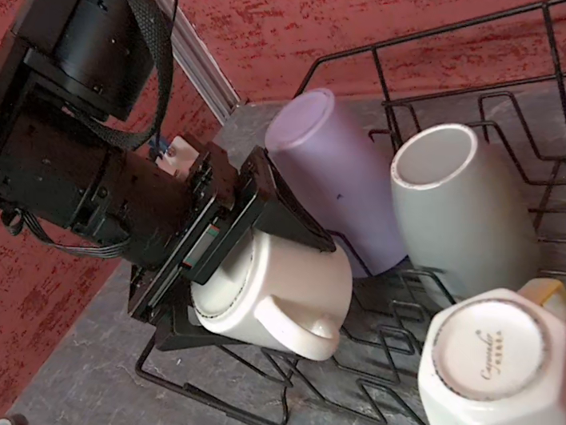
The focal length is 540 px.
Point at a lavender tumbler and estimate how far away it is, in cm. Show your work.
Location: (335, 168)
Endpoints: (287, 104), (401, 258)
Size in the image = sqrt((401 - 287)^2 + (258 - 104)^2) = 192 px
Physical size: about 14.4 cm
Depth = focal length * physical size / size in the image = 540 * 14.4 / 192 = 40.5 cm
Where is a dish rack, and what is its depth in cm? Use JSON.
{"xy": [345, 408], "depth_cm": 40.3}
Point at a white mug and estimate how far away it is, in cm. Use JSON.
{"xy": [521, 408], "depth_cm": 21.4}
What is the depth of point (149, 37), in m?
0.278
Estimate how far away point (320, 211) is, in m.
0.410
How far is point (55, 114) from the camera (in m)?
0.282
